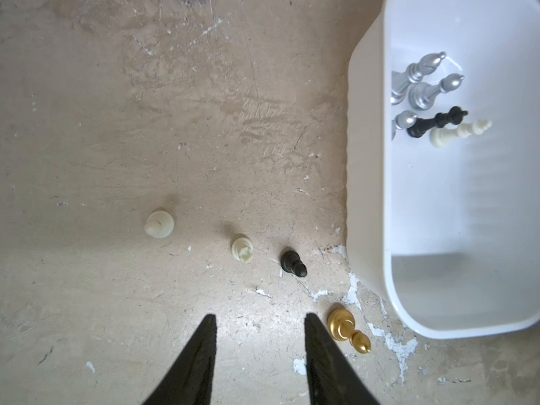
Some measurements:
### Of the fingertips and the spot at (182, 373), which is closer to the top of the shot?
The fingertips are closer to the top edge than the spot at (182, 373).

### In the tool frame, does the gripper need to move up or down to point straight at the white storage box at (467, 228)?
To aim directly at the white storage box at (467, 228), the end effector must shift, in its own frame, down.

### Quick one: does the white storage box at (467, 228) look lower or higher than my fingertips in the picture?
The white storage box at (467, 228) is higher in the picture.

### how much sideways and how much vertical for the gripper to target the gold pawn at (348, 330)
Move the gripper 2.9 inches right and 3.6 inches down.

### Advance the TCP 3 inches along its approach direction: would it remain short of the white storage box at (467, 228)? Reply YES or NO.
YES

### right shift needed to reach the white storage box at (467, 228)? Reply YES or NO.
YES

